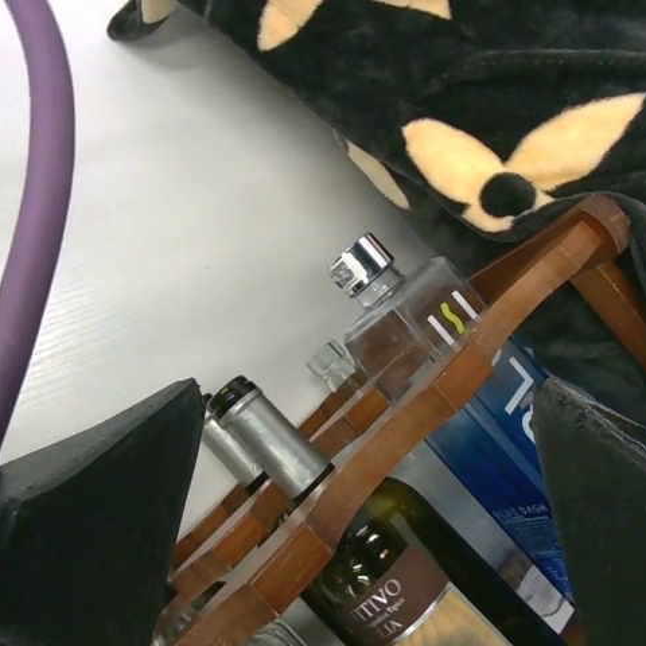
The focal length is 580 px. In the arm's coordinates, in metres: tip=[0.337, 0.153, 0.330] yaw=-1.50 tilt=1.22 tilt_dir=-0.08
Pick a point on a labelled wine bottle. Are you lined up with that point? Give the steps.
Labelled wine bottle: pixel (408, 591)
Where the gripper would land, going straight down: (241, 448)
Gap right in the picture ≈ 0.077 m
Gap up in the picture ≈ -0.069 m
Picture right, in the arm's axes = (cos(yaw), sin(yaw)) = (cos(-1.50), sin(-1.50)) = (0.071, -0.997)
Picture up, in the arm's axes = (-sin(yaw), cos(yaw)) = (0.997, 0.071)
Move = gap right × picture right + gap up × picture up = 0.077 × (0.071, -0.997) + (-0.069) × (0.997, 0.071) = (-0.063, -0.082) m
New position = tip + move = (0.337, 0.153) + (-0.063, -0.082) = (0.274, 0.071) m
Length of the move = √((-0.063)² + (-0.082)²) = 0.103 m
Lined up (within 0.02 m)? 0.103 ≥ 0.02, so no
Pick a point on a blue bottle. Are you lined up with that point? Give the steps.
Blue bottle: pixel (423, 306)
Where the gripper would land, going straight down: (241, 448)
Gap right in the picture ≈ 0.081 m
Gap up in the picture ≈ 0.071 m
Picture right, in the arm's axes = (cos(yaw), sin(yaw)) = (cos(-1.50), sin(-1.50)) = (0.071, -0.997)
Picture up, in the arm's axes = (-sin(yaw), cos(yaw)) = (0.997, 0.071)
Move = gap right × picture right + gap up × picture up = 0.081 × (0.071, -0.997) + 0.071 × (0.997, 0.071) = (0.077, -0.076) m
New position = tip + move = (0.337, 0.153) + (0.077, -0.076) = (0.414, 0.077) m
Length of the move = √(0.077² + (-0.076)²) = 0.108 m
Lined up (within 0.02 m)? 0.108 ≥ 0.02, so no
